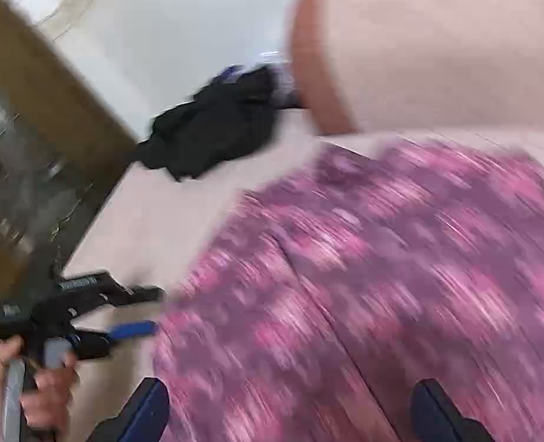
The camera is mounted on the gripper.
Euclidean pixel x=537, y=139–pixel x=34, y=53 (cm) = 131.7
camera-to-pixel x=203, y=157 distance (cm) = 60.2
farther item, pixel x=269, y=392 vs pixel x=33, y=128 = pixel x=33, y=128
farther item, pixel x=537, y=139 vs pixel x=34, y=53 = pixel x=34, y=53
farther-by pixel x=169, y=56 vs pixel x=121, y=207 (cm) = 18.0
pixel x=269, y=392 ↔ pixel x=33, y=128 distance (cm) = 111.1
real distance pixel x=121, y=207 to pixel x=203, y=157 (cm) = 30.2
